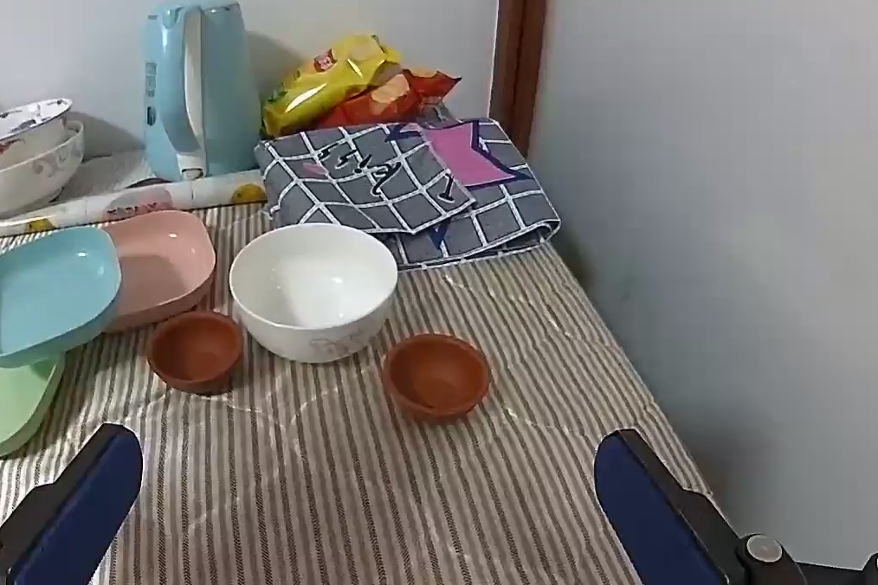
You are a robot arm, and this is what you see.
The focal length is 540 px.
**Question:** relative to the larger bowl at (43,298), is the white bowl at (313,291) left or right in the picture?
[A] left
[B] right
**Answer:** B

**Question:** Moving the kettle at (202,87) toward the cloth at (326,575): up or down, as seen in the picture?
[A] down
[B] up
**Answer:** A

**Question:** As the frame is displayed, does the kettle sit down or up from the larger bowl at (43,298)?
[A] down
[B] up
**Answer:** B

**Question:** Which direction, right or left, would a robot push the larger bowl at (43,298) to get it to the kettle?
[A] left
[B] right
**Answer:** B

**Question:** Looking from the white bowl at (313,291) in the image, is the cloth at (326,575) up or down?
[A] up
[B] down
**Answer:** B

